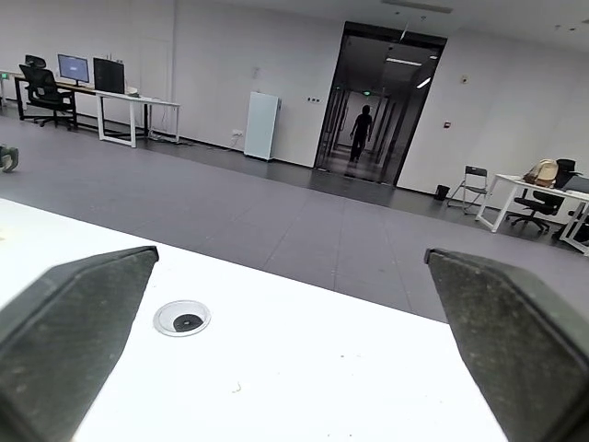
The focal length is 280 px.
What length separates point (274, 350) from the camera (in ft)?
0.954

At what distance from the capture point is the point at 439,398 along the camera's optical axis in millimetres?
275

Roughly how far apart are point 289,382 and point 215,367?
69 millimetres

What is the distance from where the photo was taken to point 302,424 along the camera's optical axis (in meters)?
0.226

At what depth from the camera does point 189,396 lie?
0.229 m

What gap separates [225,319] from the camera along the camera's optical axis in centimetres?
31.8

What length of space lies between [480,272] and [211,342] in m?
0.269

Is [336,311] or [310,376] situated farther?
[336,311]

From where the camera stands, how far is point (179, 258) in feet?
1.365

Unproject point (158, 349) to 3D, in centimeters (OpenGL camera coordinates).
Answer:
(-12.6, -10.5, -26.3)

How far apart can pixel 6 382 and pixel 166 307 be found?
0.295 metres

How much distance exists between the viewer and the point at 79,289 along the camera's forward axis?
0.063 m

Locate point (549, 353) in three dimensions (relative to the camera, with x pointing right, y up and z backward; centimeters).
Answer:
(4.8, -2.1, -5.1)

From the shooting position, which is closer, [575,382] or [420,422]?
[575,382]

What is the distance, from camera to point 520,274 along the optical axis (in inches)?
2.54

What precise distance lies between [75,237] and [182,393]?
32.6 centimetres

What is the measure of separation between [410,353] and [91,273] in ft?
1.123

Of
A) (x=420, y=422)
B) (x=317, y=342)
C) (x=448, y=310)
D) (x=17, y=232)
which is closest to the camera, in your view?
(x=448, y=310)

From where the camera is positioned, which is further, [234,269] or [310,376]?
[234,269]

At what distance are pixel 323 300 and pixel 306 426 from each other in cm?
17.7

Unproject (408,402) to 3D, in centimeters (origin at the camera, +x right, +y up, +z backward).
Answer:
(10.9, -15.6, -26.4)

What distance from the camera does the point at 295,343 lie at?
305 mm

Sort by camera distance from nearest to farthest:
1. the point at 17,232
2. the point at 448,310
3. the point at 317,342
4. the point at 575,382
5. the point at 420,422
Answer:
the point at 575,382
the point at 448,310
the point at 420,422
the point at 317,342
the point at 17,232
